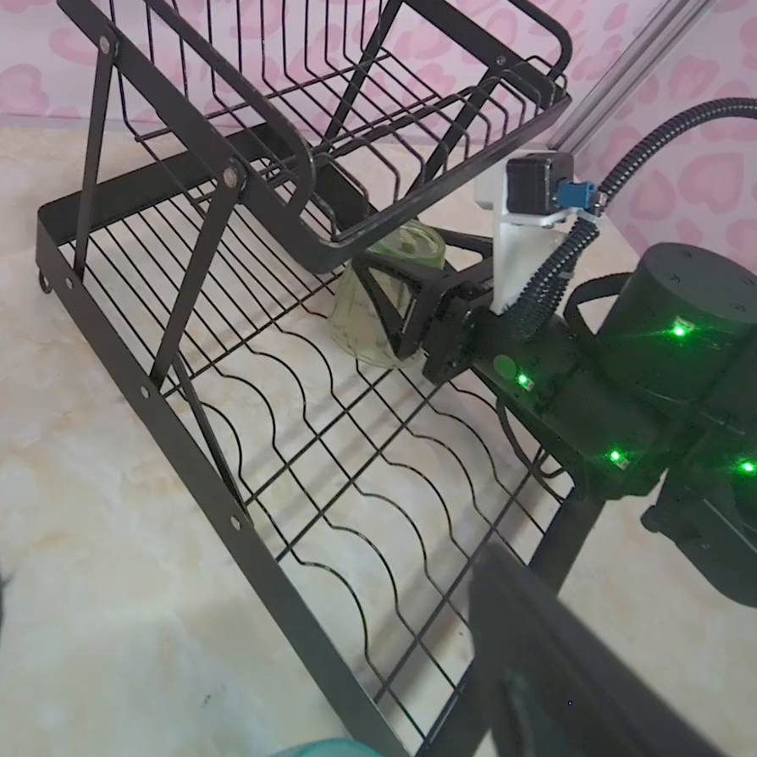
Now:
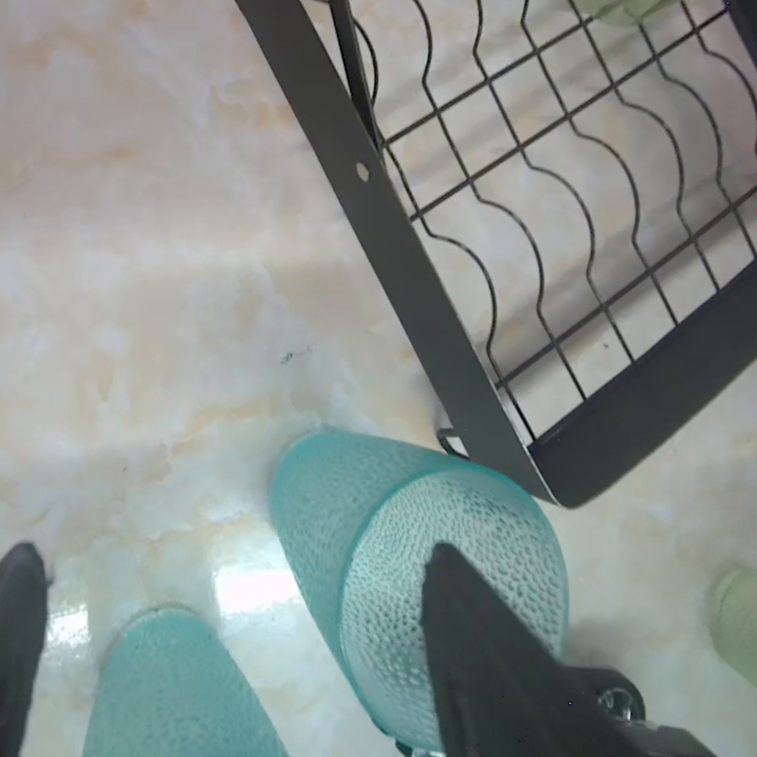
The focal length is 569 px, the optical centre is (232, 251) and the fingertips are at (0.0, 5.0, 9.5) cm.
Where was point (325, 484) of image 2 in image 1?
out of view
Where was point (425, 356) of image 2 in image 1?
[316, 675]
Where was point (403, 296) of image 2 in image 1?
[284, 619]
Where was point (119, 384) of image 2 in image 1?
out of view
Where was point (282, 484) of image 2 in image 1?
out of view
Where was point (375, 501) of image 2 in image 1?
out of view
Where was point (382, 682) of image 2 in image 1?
out of view
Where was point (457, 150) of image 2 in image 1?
[307, 491]
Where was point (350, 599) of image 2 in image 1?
out of view
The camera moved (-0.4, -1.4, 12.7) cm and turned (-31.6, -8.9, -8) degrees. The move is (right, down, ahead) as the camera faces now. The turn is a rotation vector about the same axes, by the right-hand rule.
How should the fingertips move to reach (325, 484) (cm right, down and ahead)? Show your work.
In image 1: out of view, so can't triangulate
Estimated depth: about 21.8 cm
Right of the camera: about 3.6 cm
Down from the camera: about 8.4 cm
From the fingertips = (right, down, depth) - fingertips = (3.6, 8.4, 21.8) - (0.0, 5.0, 9.5) = (3.6, 3.4, 12.3) cm
Between the fingers? no
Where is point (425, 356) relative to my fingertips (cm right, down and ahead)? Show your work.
In image 1: (316, 675)
Lens distortion: small, but non-square pixels can throw off triangulation
Estimated depth: about 26.4 cm
Right of the camera: about 9.0 cm
Down from the camera: about 4.6 cm
From the fingertips = (right, down, depth) - fingertips = (9.0, 4.6, 26.4) - (0.0, 5.0, 9.5) = (9.0, -0.4, 16.9) cm
Between the fingers? no
